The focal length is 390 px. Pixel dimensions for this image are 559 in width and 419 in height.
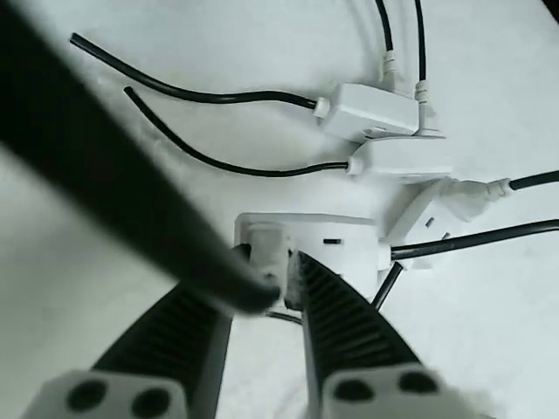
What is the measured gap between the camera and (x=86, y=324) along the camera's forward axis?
0.180m

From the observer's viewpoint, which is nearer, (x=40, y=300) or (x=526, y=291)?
(x=40, y=300)

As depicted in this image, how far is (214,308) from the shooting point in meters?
0.106

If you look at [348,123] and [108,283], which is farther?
[348,123]

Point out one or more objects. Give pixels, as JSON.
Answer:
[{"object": "white outlet socket", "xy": [340, 246]}, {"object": "two-prong plug", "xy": [269, 248]}]

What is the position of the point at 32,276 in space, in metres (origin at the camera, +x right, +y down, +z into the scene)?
(-0.115, 0.030, 0.178)

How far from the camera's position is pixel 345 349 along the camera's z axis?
90 millimetres

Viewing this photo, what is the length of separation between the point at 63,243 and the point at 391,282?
164mm

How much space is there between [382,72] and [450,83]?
4.7cm

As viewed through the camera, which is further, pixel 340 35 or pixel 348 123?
pixel 340 35

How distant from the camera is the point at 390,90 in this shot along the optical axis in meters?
0.215

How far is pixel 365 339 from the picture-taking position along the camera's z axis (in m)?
0.092

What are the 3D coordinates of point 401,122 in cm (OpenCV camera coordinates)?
(5.8, -4.5, 20.2)

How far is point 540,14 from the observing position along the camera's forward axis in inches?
11.03

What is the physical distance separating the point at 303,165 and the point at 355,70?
69 millimetres

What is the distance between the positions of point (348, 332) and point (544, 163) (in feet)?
0.751

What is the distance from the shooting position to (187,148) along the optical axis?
20.1 centimetres

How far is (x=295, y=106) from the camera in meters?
0.223
